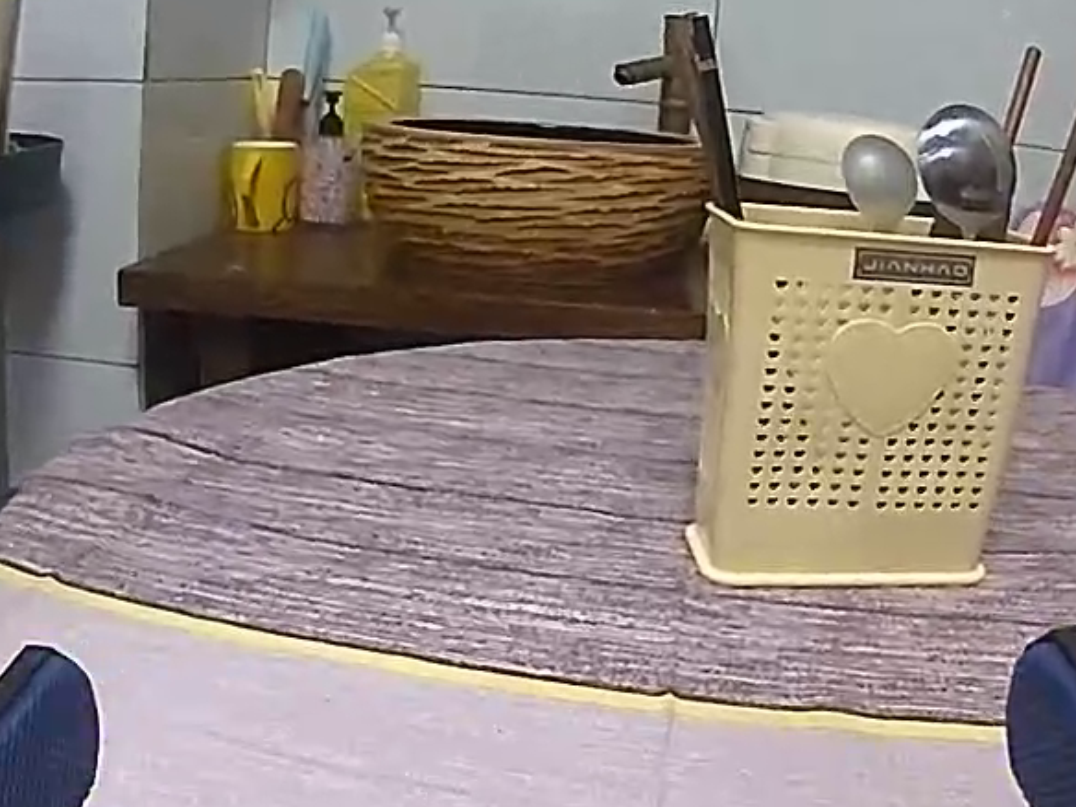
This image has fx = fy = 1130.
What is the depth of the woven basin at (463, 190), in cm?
108.3
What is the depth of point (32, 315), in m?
1.147
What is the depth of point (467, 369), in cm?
77.0
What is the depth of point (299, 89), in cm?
142.5
